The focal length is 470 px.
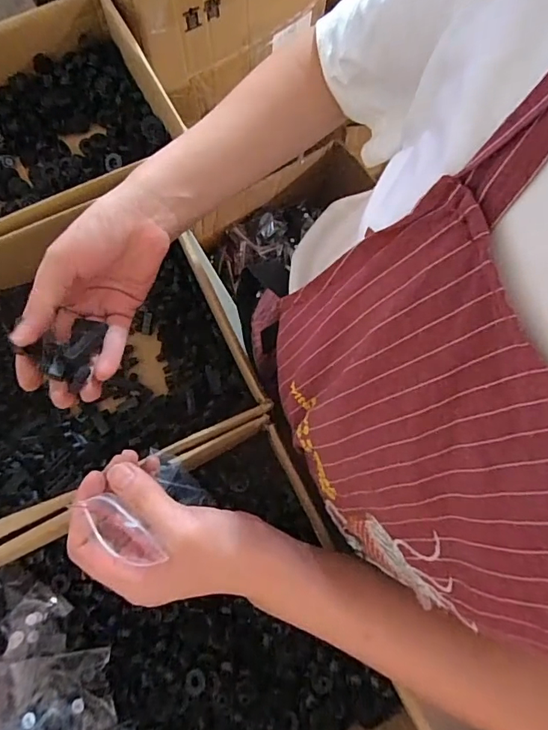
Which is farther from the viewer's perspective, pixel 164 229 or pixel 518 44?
pixel 164 229

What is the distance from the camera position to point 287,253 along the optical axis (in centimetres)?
109.3

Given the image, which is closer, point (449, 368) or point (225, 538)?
point (449, 368)

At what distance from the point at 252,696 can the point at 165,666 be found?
7.5cm

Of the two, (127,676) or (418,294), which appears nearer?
(418,294)

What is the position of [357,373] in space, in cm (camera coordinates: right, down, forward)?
(4.0, 0.2, 24.9)

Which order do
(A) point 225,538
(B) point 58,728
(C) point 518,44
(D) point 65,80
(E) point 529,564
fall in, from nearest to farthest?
(C) point 518,44 → (E) point 529,564 → (A) point 225,538 → (B) point 58,728 → (D) point 65,80

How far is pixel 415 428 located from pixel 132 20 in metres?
0.539

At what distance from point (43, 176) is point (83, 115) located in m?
0.098

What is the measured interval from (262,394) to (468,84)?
26.8cm

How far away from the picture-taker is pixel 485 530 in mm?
236

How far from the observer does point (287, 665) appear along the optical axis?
0.435 m

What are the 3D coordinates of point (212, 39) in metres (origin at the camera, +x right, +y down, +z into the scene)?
(-0.082, -0.431, 0.557)

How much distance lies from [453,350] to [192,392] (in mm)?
314

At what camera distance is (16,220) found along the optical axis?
41.0cm

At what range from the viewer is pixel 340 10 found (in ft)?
1.068

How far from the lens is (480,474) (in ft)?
0.754

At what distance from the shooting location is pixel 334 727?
1.366ft

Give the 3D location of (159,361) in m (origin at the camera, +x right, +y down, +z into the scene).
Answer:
(-0.130, -0.008, 0.505)

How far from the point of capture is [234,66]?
621 mm

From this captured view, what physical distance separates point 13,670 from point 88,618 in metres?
0.067

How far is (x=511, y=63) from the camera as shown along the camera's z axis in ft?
0.560

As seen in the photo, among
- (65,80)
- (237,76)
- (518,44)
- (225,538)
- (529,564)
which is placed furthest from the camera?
(237,76)
